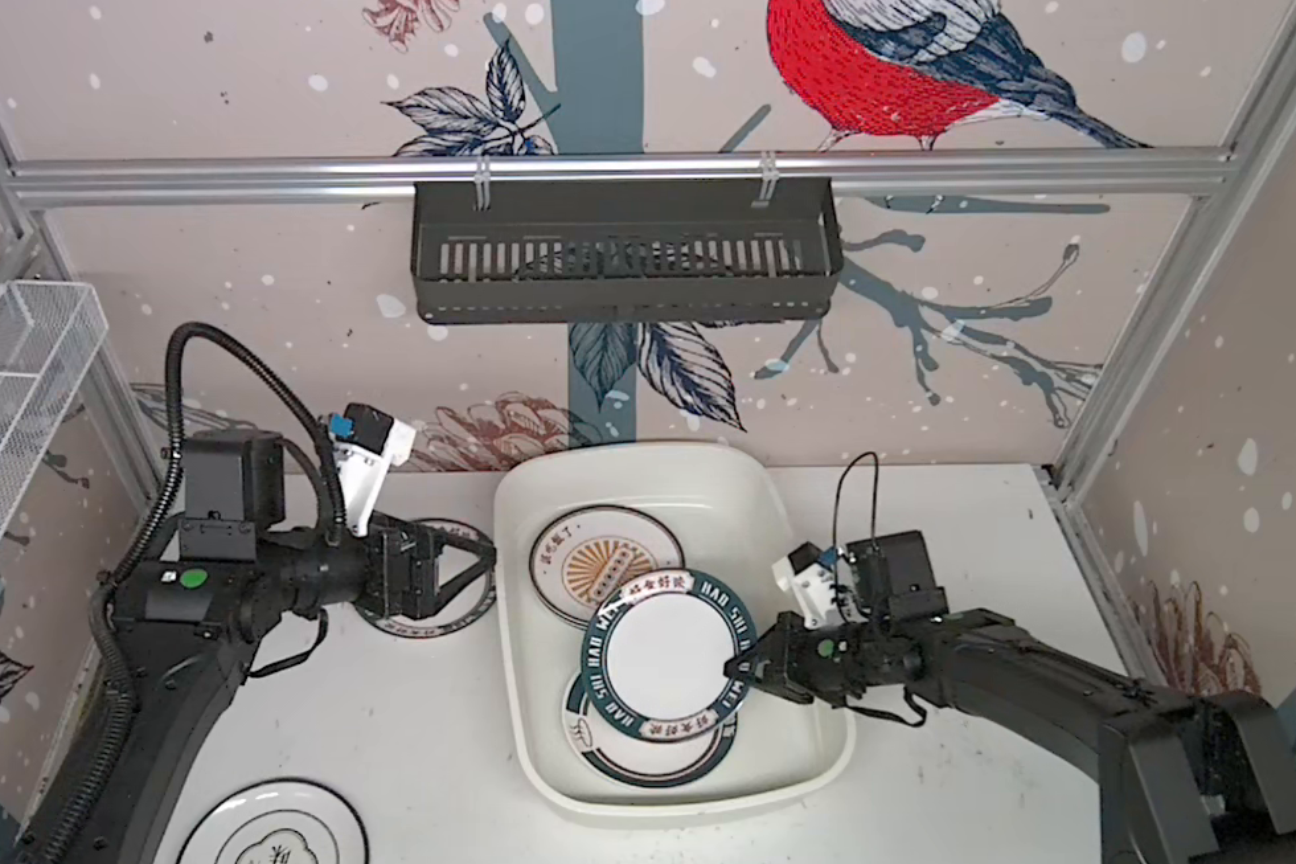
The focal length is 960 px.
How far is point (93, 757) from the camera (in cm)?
48.2
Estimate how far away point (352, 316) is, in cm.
110.1
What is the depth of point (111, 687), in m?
0.515
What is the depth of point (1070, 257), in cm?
104.3
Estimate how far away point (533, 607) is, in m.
1.095
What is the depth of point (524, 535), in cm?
114.9
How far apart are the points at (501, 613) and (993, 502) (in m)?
0.662
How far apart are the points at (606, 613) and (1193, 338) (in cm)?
69.6
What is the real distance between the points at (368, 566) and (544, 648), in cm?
39.7
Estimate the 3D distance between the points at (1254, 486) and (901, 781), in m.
0.441
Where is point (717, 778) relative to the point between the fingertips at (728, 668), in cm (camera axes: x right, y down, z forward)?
-0.9, 10.9, 0.7
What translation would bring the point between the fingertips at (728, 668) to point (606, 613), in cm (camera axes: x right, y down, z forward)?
-11.7, -5.2, 5.4
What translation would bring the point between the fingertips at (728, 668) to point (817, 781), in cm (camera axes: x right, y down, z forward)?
6.7, 9.2, -7.9
